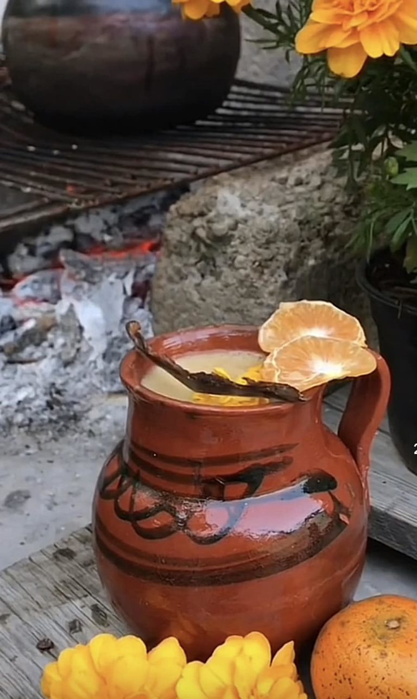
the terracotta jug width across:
12.3 cm
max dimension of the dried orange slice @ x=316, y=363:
4.3 cm
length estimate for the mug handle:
6.3 cm
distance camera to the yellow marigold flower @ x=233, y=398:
60.3 cm
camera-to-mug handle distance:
63.1 cm
